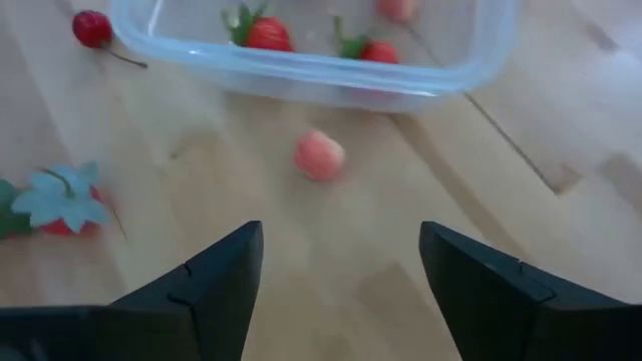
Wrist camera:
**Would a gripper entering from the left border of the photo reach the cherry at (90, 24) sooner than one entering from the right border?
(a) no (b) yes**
b

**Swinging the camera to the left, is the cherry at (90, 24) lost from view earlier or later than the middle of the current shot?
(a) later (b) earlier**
a

